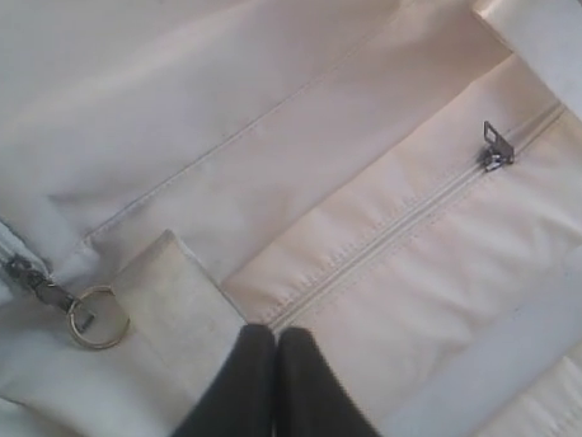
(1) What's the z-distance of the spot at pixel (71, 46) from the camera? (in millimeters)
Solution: The distance between the lens and the spot at pixel (71, 46) is 314mm.
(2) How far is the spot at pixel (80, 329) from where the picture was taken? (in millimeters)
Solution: Measured from the camera, the spot at pixel (80, 329) is 284mm away.
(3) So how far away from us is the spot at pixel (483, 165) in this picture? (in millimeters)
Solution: From the look of it, the spot at pixel (483, 165) is 296mm from the camera.
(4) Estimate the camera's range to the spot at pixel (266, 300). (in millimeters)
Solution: The spot at pixel (266, 300) appears at a camera distance of 286mm.
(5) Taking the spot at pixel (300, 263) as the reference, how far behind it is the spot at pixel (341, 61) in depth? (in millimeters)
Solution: The depth of the spot at pixel (341, 61) exceeds that of the spot at pixel (300, 263) by 44mm.
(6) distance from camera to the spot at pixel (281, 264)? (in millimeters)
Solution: From the look of it, the spot at pixel (281, 264) is 292mm from the camera.
